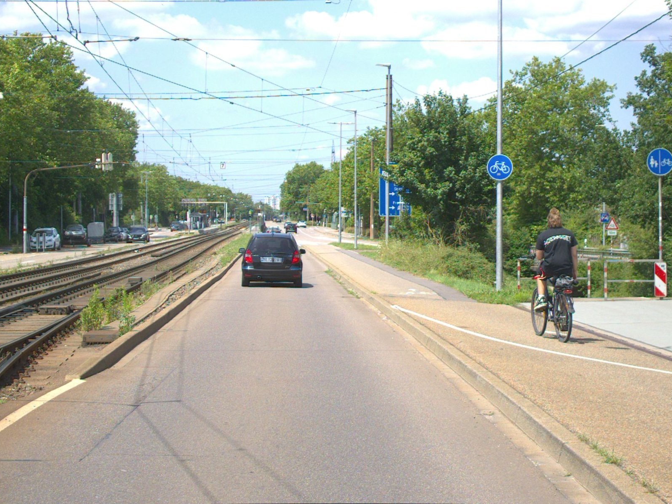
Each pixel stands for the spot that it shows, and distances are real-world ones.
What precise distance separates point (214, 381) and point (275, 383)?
63 cm

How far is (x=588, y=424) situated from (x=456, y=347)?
7.22 m

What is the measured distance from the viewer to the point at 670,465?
28.5 ft

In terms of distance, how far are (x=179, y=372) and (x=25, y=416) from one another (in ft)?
15.6

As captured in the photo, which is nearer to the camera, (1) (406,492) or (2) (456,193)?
(1) (406,492)

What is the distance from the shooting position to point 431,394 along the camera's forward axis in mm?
13731

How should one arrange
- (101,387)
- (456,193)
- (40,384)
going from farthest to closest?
(456,193), (40,384), (101,387)

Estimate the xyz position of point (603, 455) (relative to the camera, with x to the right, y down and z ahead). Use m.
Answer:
(1.66, 1.26, 8.93)

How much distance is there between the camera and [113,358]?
53.3 feet

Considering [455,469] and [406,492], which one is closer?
[406,492]

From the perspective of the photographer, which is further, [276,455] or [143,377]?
[143,377]

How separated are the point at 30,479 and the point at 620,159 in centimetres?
3797

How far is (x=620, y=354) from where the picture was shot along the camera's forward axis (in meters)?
17.8

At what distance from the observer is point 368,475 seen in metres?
9.00

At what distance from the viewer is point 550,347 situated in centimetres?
1820

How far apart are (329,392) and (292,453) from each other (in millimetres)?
3921

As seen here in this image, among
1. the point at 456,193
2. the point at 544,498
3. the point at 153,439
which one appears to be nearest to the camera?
the point at 544,498

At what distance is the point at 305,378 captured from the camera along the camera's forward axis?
1520 centimetres

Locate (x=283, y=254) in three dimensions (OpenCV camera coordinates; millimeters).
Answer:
(-1482, 69, 40481)

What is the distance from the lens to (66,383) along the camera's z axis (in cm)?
1517

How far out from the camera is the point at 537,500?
823 cm

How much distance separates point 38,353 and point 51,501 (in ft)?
33.2

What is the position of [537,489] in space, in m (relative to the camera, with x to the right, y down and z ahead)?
(1.21, 1.41, 8.63)
